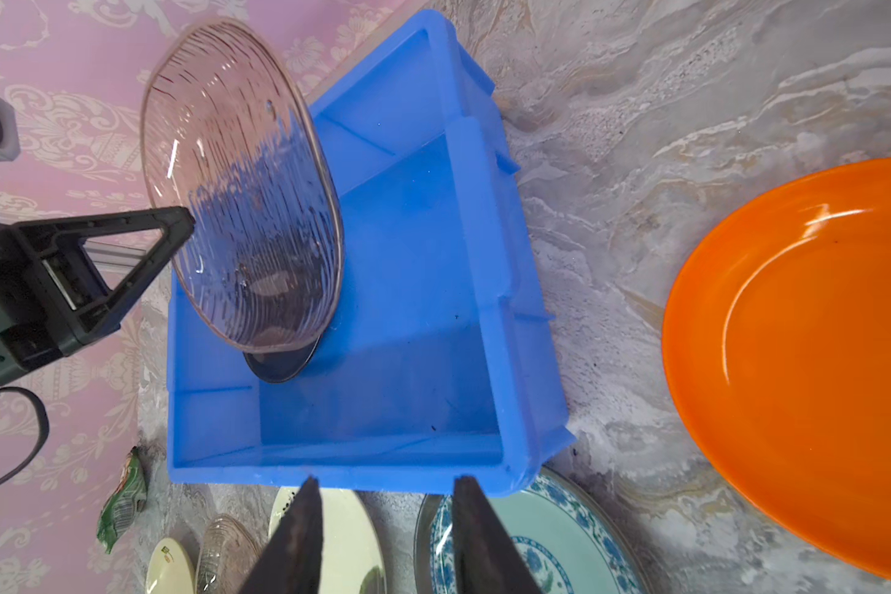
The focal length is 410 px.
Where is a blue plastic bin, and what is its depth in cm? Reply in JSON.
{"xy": [425, 398], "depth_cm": 31.7}
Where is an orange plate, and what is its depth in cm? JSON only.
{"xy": [818, 316], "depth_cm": 18.7}
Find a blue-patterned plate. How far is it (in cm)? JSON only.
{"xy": [572, 548], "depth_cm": 24.0}
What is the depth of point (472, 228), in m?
0.202
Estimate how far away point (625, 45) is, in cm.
25.8
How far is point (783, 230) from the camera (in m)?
0.192
